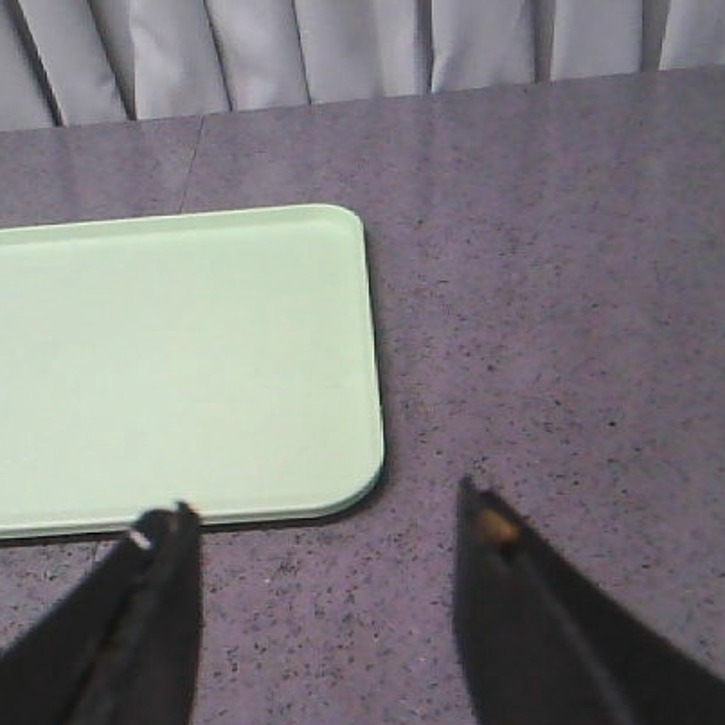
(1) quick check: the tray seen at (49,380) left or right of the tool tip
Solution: left
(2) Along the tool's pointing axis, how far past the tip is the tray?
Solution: ~336 mm
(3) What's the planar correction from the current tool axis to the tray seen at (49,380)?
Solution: 143 mm left, then 124 mm down
